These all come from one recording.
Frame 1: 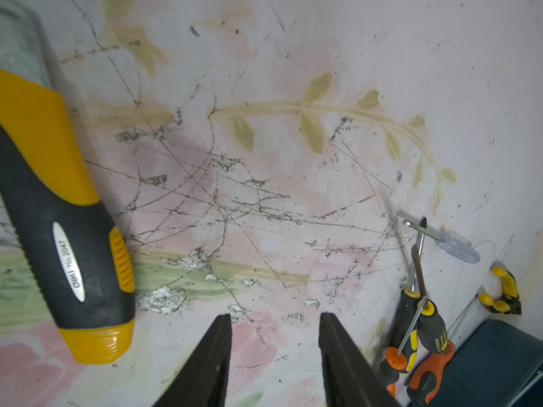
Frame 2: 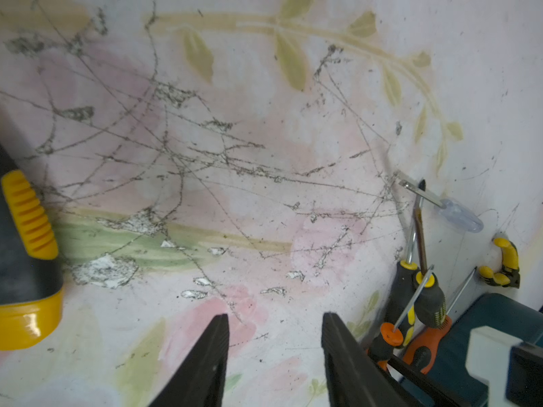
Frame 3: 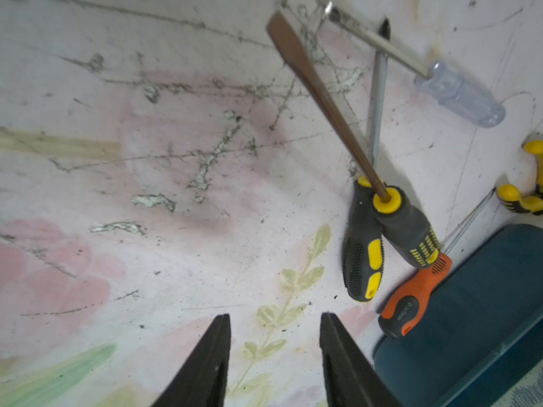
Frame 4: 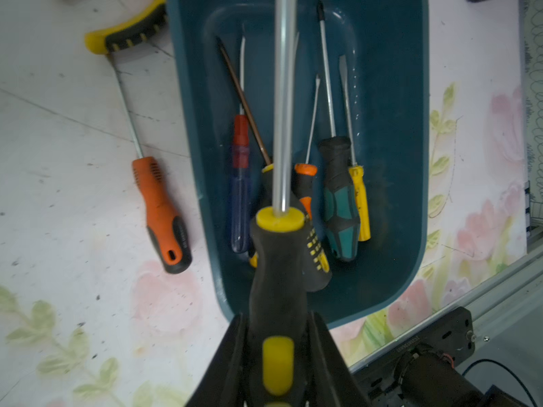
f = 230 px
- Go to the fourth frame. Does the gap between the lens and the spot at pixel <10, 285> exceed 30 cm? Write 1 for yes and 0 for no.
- 0
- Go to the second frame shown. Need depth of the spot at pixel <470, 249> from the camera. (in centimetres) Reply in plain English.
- Along the camera's viewing axis, the spot at pixel <470, 249> is 27 cm out.
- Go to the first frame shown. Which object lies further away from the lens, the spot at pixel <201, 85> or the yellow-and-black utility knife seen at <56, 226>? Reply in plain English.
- Out of the spot at pixel <201, 85> and the yellow-and-black utility knife seen at <56, 226>, the one further from the camera is the spot at pixel <201, 85>.
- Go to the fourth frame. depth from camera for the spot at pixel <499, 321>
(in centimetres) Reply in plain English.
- Seen from the camera, the spot at pixel <499, 321> lies at a depth of 32 cm.
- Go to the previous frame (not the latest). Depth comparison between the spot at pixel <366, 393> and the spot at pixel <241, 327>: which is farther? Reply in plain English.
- Between the spot at pixel <241, 327> and the spot at pixel <366, 393>, the one that lies farther from the camera is the spot at pixel <241, 327>.
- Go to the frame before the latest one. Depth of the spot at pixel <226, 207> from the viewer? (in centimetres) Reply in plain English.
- In camera coordinates, the spot at pixel <226, 207> has a depth of 12 cm.
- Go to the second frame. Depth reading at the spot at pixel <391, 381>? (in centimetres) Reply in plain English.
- In camera coordinates, the spot at pixel <391, 381> has a depth of 21 cm.
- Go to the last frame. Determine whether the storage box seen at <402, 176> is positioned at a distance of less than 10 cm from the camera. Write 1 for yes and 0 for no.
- 0
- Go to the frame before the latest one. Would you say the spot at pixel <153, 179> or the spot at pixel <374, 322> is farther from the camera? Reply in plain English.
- Of the spot at pixel <153, 179> and the spot at pixel <374, 322>, the one with the larger depth is the spot at pixel <374, 322>.
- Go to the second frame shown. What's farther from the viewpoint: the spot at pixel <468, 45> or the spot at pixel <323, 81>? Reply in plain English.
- In terms of distance to the camera, between the spot at pixel <468, 45> and the spot at pixel <323, 81> the larger belongs to the spot at pixel <468, 45>.
